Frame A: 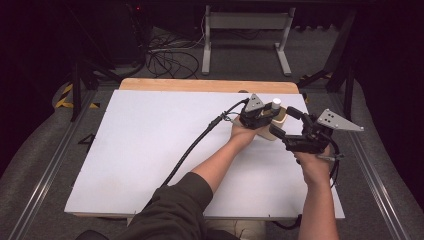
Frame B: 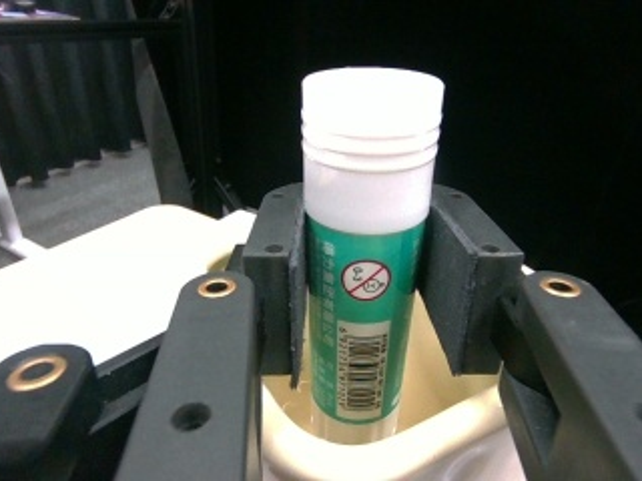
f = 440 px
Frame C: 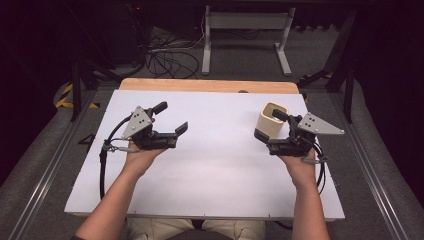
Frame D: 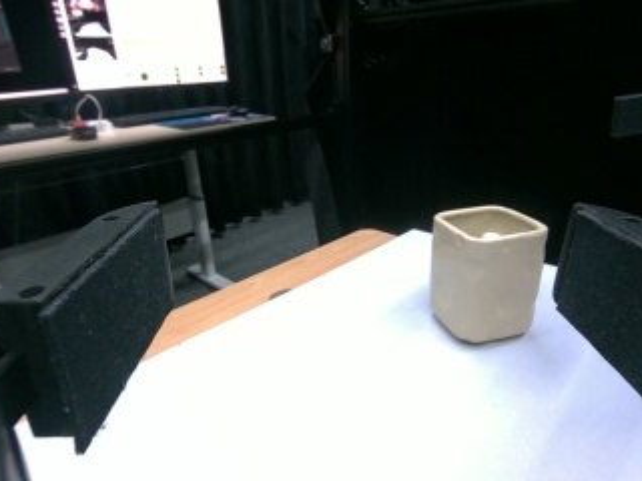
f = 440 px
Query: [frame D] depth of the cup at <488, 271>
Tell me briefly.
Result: Roughly 366mm from the viewpoint.
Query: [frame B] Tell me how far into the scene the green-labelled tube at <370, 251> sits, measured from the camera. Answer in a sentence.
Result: Its depth is about 97mm.
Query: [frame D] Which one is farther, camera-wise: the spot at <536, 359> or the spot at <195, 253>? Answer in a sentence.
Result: The spot at <195, 253> is the farther one.
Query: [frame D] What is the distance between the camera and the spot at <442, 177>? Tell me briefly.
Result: About 1437mm.
